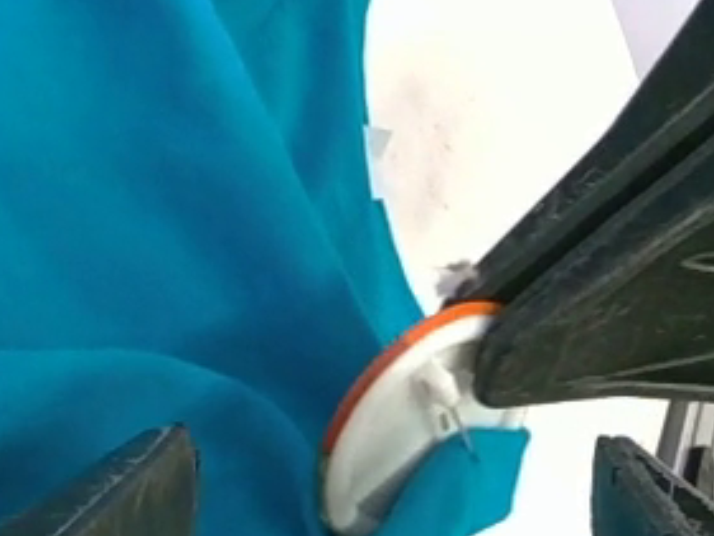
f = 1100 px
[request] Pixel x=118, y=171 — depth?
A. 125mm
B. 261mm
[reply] B
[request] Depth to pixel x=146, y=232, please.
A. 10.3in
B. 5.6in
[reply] A
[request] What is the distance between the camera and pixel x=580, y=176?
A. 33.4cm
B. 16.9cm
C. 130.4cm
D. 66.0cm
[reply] B
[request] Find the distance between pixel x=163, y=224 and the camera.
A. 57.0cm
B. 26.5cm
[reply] B
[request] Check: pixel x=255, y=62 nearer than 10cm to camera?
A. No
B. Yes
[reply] A
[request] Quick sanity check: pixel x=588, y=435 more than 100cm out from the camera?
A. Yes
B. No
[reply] B
